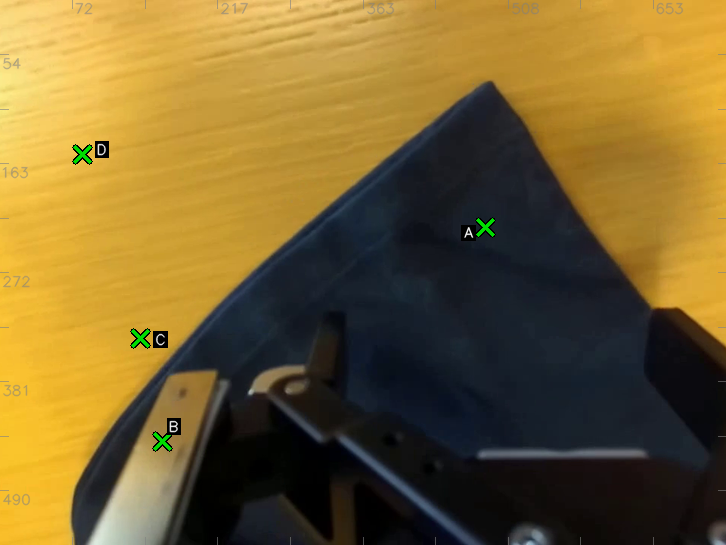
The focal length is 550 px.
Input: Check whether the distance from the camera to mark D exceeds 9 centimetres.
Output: Yes.
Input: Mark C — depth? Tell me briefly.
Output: The distance between the lens and mark C is 19.3 centimetres.
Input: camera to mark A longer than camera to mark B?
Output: Yes.
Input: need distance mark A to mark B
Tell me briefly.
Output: The straight-line distance between mark A and mark B is 11.3 centimetres.
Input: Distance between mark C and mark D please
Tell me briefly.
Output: The straight-line distance between mark C and mark D is 6.2 centimetres.
